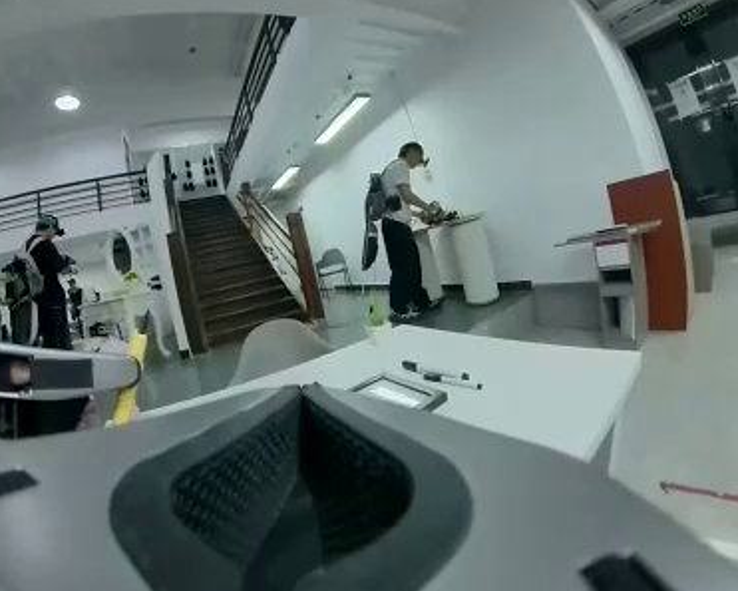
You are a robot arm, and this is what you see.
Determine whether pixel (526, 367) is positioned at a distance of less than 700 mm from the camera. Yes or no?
Yes
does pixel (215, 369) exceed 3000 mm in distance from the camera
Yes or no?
No
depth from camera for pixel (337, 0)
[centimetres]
Somewhere near 147.3 cm.
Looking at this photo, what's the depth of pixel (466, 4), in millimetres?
2020 mm.
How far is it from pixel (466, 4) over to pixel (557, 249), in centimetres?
Somewhere around 233.9 cm.
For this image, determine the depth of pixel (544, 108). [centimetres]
Somewhere near 200.5 cm.
